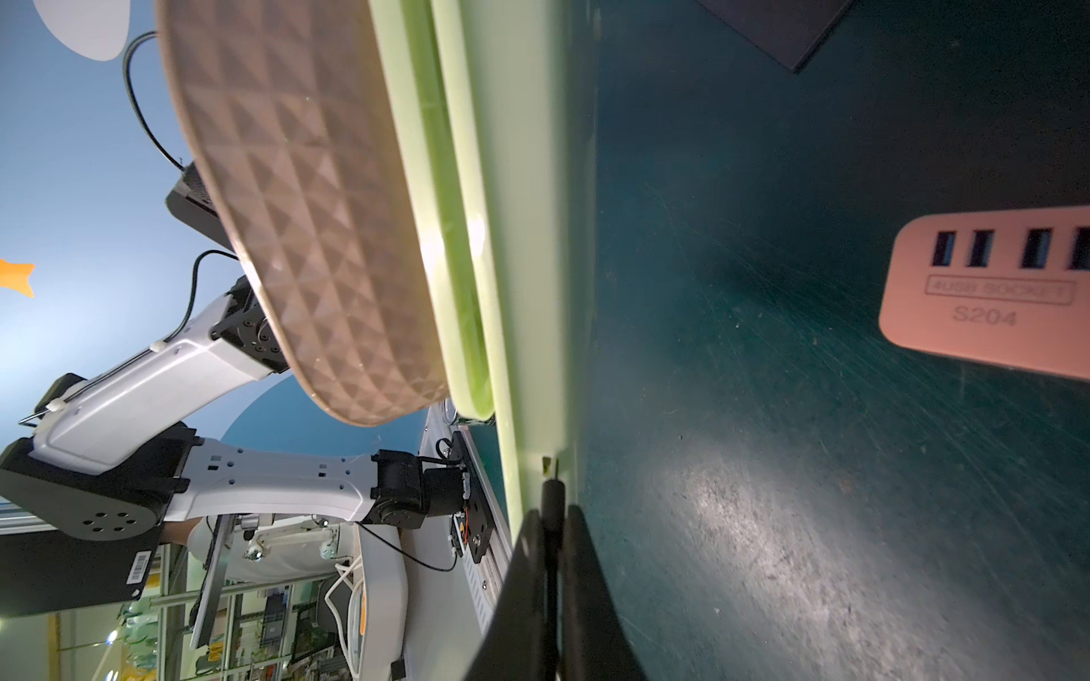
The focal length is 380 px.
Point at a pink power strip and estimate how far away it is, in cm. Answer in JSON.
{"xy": [992, 306], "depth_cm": 13.0}
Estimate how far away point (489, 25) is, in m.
0.06
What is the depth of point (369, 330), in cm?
9.4
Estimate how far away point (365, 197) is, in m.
0.08
